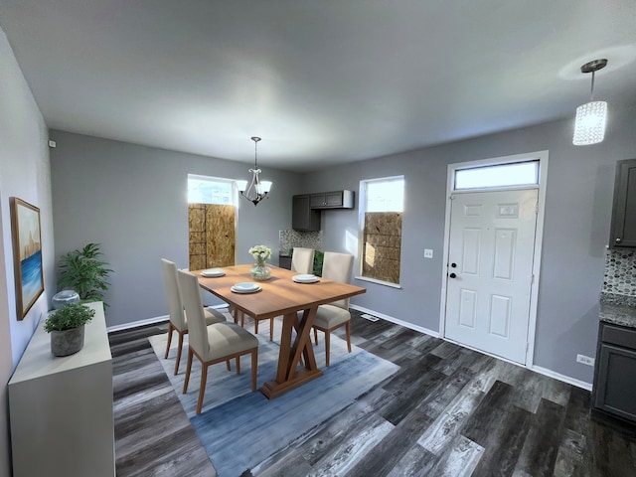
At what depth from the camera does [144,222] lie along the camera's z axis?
374 centimetres

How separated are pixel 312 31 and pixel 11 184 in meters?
1.89

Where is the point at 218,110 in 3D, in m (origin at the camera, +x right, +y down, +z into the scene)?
(-0.94, -1.20, 2.48)

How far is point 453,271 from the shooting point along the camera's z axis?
133 inches

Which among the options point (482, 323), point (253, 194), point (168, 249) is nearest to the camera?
point (482, 323)

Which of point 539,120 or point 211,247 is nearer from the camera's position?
point 539,120

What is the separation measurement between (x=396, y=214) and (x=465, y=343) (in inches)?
77.6

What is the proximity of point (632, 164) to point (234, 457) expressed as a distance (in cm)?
360

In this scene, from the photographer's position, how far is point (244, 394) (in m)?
2.32

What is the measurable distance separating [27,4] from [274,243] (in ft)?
13.6

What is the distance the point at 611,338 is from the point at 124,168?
5341 millimetres

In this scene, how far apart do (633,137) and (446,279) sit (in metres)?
2.09

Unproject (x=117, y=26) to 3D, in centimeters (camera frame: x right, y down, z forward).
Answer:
(-107, -113, 141)

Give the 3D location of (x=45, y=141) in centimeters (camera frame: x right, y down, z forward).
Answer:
(-287, -102, 279)

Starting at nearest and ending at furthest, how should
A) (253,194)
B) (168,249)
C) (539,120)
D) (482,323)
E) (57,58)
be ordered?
(57,58), (539,120), (482,323), (168,249), (253,194)

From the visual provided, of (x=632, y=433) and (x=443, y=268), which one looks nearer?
(x=632, y=433)

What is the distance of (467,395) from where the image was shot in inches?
93.7

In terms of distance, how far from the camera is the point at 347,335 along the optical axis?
300 centimetres

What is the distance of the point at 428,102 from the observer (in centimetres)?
225

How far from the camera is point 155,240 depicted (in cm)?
384

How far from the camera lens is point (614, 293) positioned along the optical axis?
2.35 m

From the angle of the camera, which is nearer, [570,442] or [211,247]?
[570,442]

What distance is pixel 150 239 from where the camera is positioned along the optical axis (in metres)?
3.80
